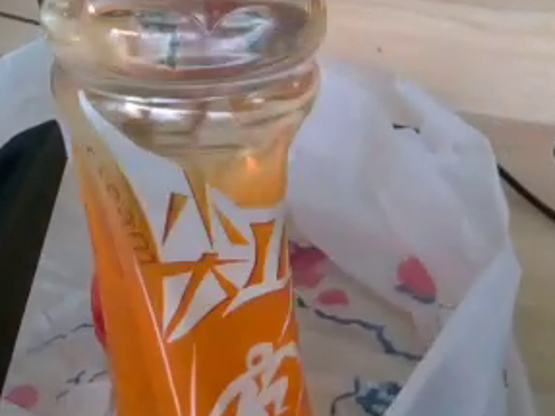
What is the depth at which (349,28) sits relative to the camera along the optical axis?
0.507 m

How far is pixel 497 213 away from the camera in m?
0.293

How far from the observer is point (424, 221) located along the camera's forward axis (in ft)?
1.048

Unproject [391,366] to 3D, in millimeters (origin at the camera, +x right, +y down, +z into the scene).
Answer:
(51, 71, 293)

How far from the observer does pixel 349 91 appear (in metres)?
0.353

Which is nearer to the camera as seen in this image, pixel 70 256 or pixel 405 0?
pixel 70 256

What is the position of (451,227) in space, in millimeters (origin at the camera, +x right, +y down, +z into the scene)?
(84, 9, 309)

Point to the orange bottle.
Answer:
[186,204]

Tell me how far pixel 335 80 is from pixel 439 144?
0.235 feet

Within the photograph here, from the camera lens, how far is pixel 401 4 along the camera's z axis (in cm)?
48.5

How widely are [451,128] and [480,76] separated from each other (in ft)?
0.643

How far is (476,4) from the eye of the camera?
0.468 m

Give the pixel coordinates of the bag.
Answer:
[447,298]

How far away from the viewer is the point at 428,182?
0.321 m

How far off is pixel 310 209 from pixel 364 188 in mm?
33

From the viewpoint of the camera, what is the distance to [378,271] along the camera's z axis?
330 mm

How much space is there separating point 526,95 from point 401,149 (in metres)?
0.213
